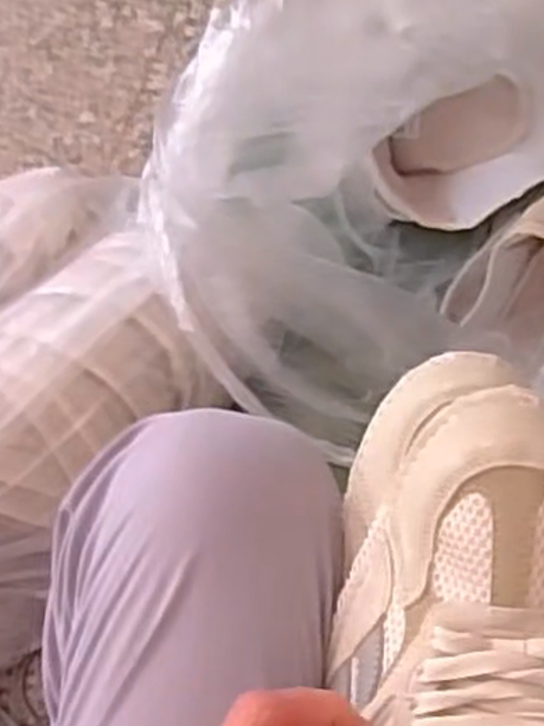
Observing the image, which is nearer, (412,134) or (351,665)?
(351,665)

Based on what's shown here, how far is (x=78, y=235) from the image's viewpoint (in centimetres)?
79.6

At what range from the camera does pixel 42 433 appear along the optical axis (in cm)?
65.3

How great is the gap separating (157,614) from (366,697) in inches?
3.32

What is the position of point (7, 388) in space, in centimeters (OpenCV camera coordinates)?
(-16.7, 1.8, 65.3)

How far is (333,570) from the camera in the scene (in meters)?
0.395

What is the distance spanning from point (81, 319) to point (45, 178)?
0.663 feet

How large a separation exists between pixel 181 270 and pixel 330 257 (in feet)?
0.315

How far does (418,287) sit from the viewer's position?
2.509 ft

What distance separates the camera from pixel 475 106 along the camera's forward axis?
2.564ft

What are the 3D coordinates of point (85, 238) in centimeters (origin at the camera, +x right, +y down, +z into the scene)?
(-14.1, -9.3, 79.7)

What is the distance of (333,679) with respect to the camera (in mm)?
374

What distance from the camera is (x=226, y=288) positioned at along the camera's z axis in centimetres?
65.1

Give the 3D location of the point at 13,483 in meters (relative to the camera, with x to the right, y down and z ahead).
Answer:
(-0.165, 0.078, 0.649)

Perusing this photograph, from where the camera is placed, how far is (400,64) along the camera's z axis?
2.167ft

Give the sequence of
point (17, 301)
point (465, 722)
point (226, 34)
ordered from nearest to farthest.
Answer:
point (465, 722), point (226, 34), point (17, 301)

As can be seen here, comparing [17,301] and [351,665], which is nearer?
[351,665]

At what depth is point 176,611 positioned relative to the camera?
0.370 meters

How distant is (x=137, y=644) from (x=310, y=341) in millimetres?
339

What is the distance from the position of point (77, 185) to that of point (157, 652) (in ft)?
1.789

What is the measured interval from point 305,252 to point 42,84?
42.2cm

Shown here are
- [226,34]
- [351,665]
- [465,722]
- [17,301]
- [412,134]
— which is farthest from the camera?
[412,134]

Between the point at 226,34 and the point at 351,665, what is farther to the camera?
the point at 226,34
